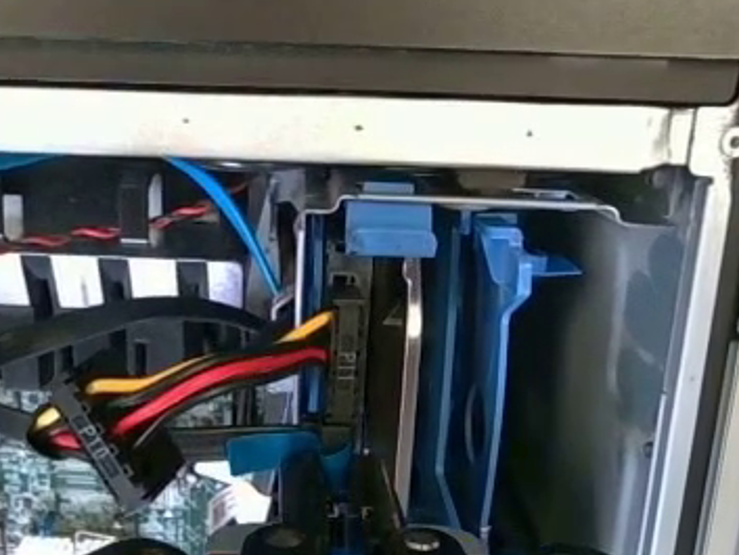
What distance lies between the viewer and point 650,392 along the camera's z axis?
175mm

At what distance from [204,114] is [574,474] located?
13.6 centimetres

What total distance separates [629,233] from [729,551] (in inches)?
9.52

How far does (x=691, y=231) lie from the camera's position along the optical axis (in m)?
0.15

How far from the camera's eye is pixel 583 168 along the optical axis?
0.14 m

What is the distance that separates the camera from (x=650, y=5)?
0.13 metres

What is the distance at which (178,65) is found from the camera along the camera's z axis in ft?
0.43

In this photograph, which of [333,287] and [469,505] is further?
[469,505]

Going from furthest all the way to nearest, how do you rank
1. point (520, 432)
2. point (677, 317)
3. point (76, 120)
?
point (520, 432)
point (677, 317)
point (76, 120)

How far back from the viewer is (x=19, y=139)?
13.2 cm

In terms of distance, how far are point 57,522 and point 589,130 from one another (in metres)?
0.27

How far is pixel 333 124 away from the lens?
0.14 metres

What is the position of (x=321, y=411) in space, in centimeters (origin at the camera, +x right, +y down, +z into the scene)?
(-1.0, 2.6, 16.4)

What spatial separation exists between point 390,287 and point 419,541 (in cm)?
6.4

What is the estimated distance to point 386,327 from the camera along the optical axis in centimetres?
16.5

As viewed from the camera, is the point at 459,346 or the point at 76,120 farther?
the point at 459,346

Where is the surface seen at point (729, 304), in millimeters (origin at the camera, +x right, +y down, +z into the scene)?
(63, 5, 154)

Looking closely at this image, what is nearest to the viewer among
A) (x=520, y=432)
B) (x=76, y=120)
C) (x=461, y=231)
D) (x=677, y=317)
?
(x=76, y=120)

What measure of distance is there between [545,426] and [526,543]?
3.3 cm

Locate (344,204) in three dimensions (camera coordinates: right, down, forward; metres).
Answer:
(-0.005, -0.014, 0.157)

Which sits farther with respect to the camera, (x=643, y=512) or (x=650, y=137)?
(x=643, y=512)

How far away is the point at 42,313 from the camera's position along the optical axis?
219 mm

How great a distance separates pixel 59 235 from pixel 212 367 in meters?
0.08
